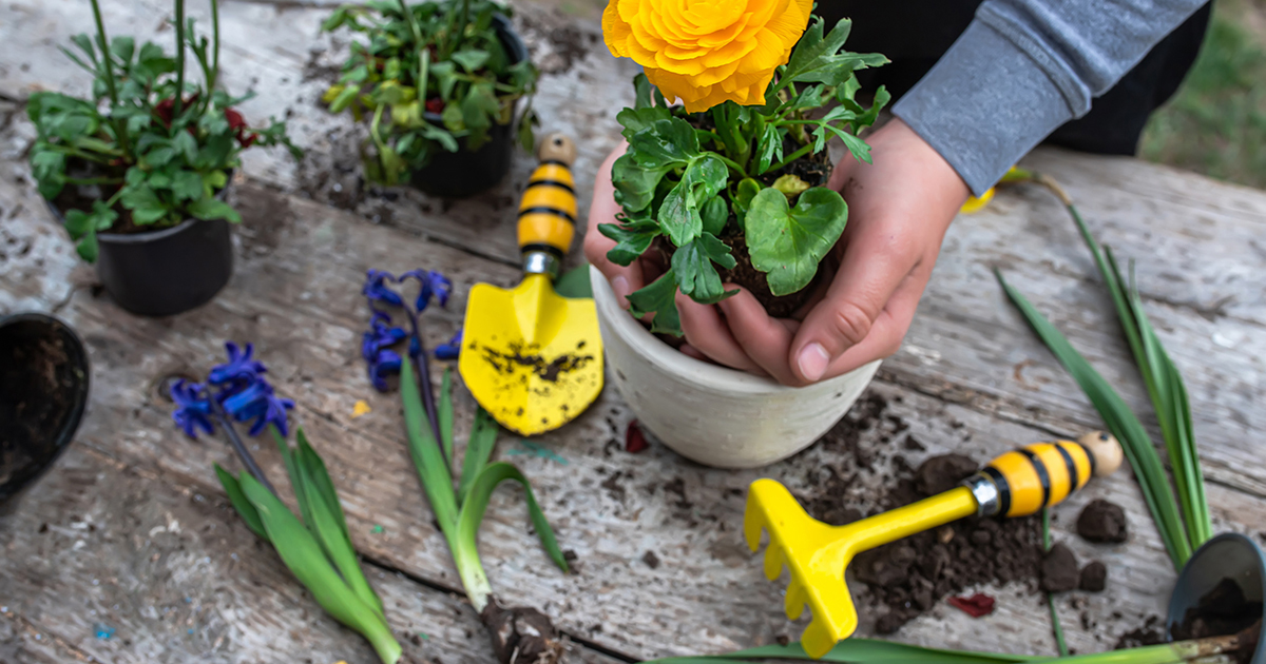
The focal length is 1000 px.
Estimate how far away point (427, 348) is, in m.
0.61
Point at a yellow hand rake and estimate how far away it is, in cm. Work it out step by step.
Pixel: (842, 543)
Edges: (766, 575), (1118, 447)
Apparent size = sqrt((1118 - 766)^2 + (575 - 447)^2) = 375 px
True size: about 18.9 cm
Depth = focal length * true size / apparent size = 1000 * 18.9 / 375 = 50.4 cm
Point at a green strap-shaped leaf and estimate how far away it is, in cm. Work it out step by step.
Pixel: (1116, 428)
Edges: (995, 271), (1190, 557)
Apparent size = sqrt((1190 - 995)^2 + (557 - 271)^2) = 346 px
True size: about 19.6 cm
Depth = focal length * true size / apparent size = 1000 * 19.6 / 346 = 56.6 cm
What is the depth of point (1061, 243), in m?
0.65
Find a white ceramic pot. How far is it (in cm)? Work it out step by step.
Pixel: (714, 397)
Edges: (608, 356), (823, 432)
Apparent size = sqrt((823 - 608)^2 + (432 - 356)^2) = 228 px
True size: about 11.1 cm
Depth = focal length * true size / apparent size = 1000 * 11.1 / 228 = 48.7 cm
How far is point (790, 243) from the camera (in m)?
0.39
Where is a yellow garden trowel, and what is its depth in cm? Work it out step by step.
Pixel: (533, 318)
Edges: (523, 432), (553, 134)
Apparent size = sqrt((553 - 523)^2 + (432 - 134)^2) = 300 px
True size: about 17.8 cm
Depth = focal length * true size / apparent size = 1000 * 17.8 / 300 = 59.3 cm
